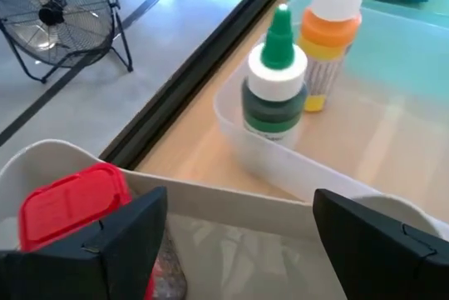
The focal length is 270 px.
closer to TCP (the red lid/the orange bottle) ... The red lid
